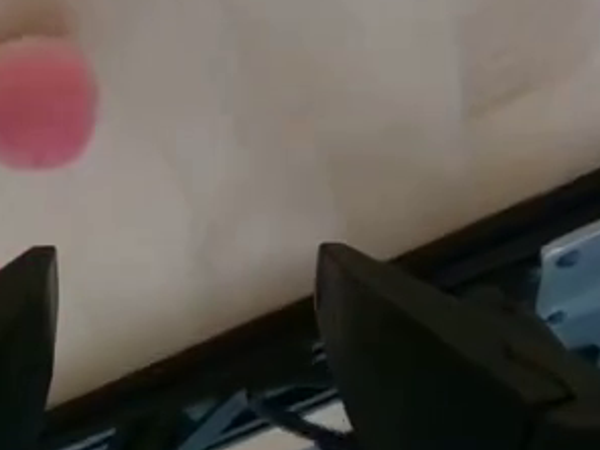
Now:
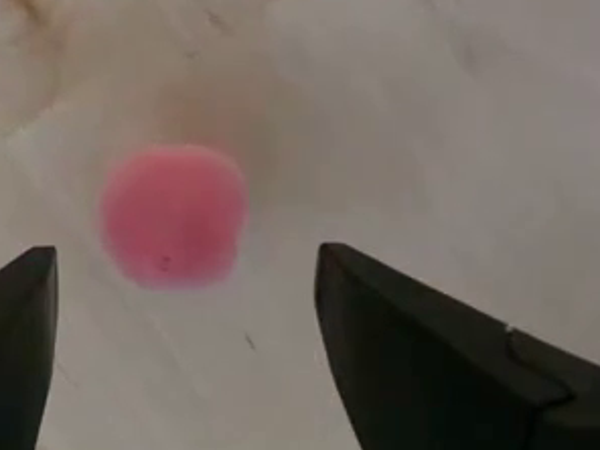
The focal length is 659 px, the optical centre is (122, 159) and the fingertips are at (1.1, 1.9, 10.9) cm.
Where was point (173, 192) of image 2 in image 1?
[41, 94]
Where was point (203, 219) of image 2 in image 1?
[68, 119]
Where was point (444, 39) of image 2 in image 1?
out of view
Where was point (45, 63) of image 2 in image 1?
out of view
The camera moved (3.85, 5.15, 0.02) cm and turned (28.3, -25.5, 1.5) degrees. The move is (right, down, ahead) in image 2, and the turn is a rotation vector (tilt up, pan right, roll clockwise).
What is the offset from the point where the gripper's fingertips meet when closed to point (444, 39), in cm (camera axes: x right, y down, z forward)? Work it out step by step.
Same point in image 1: out of view, so can't triangulate
Depth by eye ≈ 14.0 cm
Right of the camera = (x − centre x) × depth ÷ focal length = (444 − 122) × 14.0 ÷ 659 = 6.8 cm
Down from the camera = (y − centre y) × depth ÷ focal length = (39 − 159) × 14.0 ÷ 659 = -2.5 cm
Offset = (right, down, depth) − fingertips = (6.8, -2.5, 14.0) − (1.1, 1.9, 10.9) = (5.7, -4.4, 3.1) cm
Between the fingers? no
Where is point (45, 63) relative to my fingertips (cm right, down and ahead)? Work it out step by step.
Same point in image 1: out of view, so can't triangulate
Depth by eye ≈ 15.2 cm
Right of the camera = (x − centre x) × depth ÷ focal length = (45 − 122) × 15.2 ÷ 659 = -1.8 cm
Down from the camera = (y − centre y) × depth ÷ focal length = (63 − 159) × 15.2 ÷ 659 = -2.2 cm
Offset = (right, down, depth) − fingertips = (-1.8, -2.2, 15.2) − (1.1, 1.9, 10.9) = (-2.9, -4.1, 4.3) cm
Between the fingers? no
